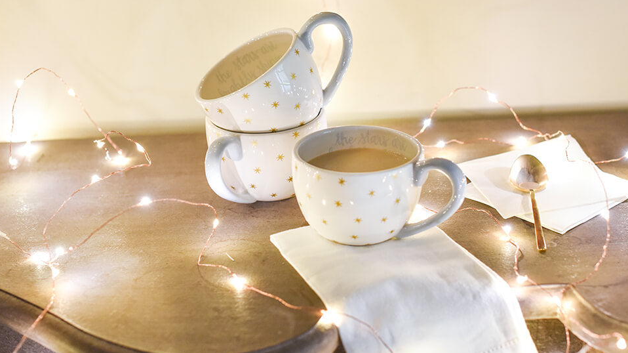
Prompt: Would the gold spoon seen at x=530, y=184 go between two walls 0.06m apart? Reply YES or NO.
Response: YES.

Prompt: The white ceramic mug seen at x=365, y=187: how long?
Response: 0.129m.

